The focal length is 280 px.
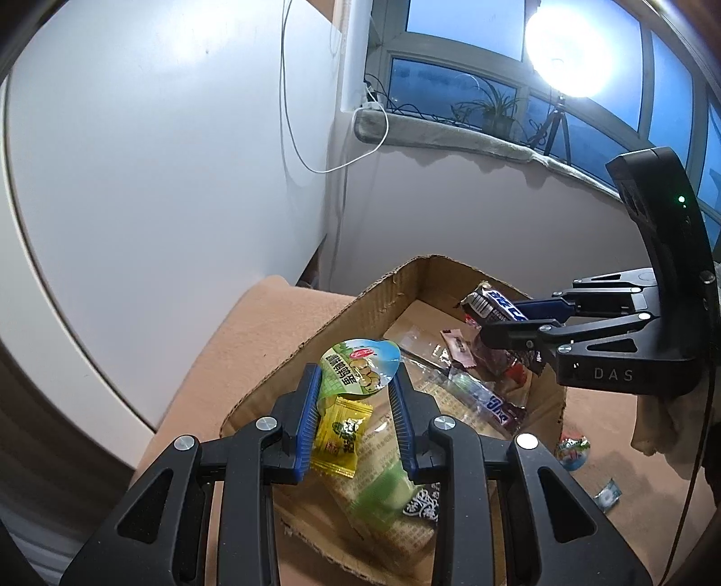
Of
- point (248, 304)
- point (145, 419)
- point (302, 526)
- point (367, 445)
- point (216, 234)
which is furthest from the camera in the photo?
point (248, 304)

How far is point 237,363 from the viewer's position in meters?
0.238

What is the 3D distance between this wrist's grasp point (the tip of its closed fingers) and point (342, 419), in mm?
33

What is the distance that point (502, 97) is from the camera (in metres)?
0.869

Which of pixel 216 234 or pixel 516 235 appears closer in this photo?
pixel 216 234

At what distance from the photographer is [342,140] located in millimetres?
551

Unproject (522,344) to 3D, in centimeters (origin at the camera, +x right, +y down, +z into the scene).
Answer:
(9.8, 2.5, 14.0)

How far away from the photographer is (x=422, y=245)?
69.1cm

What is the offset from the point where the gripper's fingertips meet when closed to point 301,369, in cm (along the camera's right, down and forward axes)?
(-3.5, 1.0, 4.4)

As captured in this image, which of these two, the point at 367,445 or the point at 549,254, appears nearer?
the point at 367,445

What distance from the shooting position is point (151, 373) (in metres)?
0.172

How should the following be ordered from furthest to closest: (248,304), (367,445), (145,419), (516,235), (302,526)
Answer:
(516,235) → (248,304) → (145,419) → (367,445) → (302,526)

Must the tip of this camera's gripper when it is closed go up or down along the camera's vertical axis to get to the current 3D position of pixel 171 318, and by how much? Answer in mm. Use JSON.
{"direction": "up", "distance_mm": 21}

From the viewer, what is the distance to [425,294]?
0.996 feet

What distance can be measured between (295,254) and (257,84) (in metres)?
0.319

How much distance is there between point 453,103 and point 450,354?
1.067 metres

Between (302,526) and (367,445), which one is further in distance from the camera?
(367,445)

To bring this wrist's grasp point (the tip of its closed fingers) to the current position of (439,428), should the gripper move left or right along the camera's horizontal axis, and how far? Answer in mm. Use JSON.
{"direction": "right", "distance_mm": 26}

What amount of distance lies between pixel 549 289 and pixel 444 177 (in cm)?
45.7

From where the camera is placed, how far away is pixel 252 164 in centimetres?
26.9

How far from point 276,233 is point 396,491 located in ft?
1.180

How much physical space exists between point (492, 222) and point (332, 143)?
1.404 feet

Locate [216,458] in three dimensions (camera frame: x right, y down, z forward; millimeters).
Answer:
(-40, 45, 63)

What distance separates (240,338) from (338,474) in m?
0.183

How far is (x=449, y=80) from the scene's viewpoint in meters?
0.930

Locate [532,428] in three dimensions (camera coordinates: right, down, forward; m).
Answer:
(0.134, 0.097, 0.163)

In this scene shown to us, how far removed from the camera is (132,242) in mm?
136
